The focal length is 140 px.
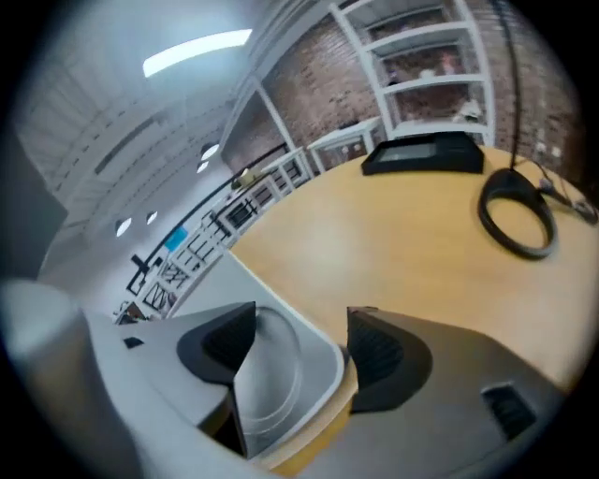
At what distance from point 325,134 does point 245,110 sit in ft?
8.204

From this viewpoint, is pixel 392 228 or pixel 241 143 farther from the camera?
pixel 241 143

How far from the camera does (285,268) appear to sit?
249 millimetres

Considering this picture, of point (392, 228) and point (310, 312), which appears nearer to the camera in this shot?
point (310, 312)

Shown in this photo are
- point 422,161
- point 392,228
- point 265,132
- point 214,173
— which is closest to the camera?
point 392,228

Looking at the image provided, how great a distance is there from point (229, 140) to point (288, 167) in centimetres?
356.6

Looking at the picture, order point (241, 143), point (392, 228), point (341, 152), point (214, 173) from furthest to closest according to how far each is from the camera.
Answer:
point (214, 173)
point (241, 143)
point (341, 152)
point (392, 228)

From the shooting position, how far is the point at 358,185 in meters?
0.333

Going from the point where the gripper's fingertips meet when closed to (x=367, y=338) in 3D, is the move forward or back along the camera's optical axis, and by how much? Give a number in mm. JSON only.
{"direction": "back", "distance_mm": 43}

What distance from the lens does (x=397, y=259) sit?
0.157m

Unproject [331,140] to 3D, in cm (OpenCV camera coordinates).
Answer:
(35.8, -106.1, 139.3)

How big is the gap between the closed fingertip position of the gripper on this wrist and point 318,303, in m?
0.080

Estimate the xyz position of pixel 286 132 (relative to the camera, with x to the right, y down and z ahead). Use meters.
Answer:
(-0.277, -2.214, 2.638)

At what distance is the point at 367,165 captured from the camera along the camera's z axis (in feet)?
1.059

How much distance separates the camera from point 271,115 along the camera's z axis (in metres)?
2.398

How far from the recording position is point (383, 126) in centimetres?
135.3

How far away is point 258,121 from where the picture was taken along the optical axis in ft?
9.590

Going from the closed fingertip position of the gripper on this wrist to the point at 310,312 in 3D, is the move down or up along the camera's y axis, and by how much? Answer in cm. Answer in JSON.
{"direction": "down", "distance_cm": 4.6}

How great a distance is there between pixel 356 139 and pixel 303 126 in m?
1.622

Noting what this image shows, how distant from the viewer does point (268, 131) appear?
9.935 feet

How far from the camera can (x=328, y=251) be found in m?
0.231

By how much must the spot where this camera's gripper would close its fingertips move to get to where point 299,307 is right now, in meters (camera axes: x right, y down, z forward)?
(0.006, 0.046, 0.074)

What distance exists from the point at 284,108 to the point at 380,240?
328.2 centimetres

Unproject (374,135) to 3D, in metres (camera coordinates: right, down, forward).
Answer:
(1.031, -1.378, 1.568)

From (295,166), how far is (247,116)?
80.76 inches

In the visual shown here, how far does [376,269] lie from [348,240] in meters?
0.071

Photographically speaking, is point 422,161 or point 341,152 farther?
point 341,152
